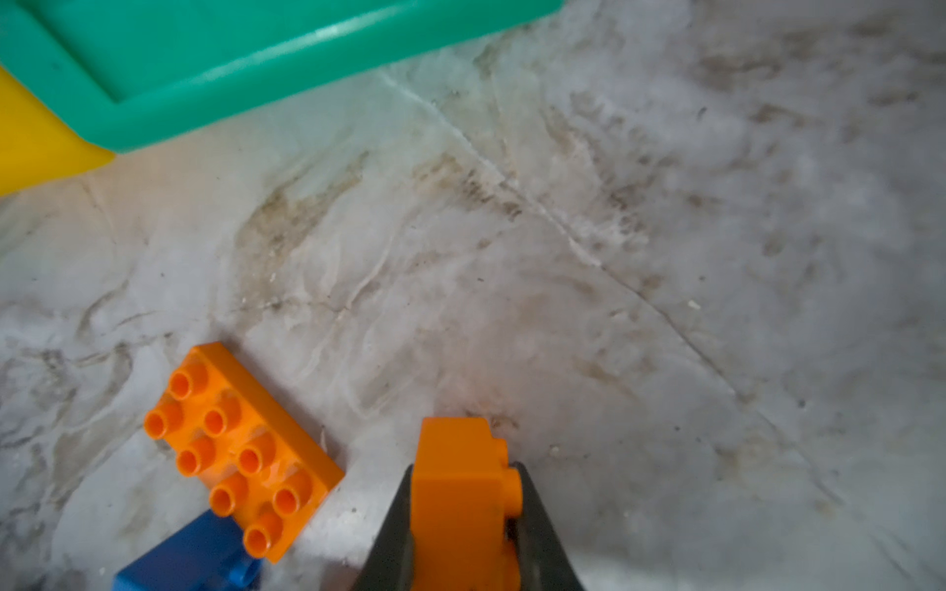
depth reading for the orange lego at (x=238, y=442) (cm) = 10.6
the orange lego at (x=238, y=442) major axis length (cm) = 6.1
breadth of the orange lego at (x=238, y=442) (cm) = 3.4
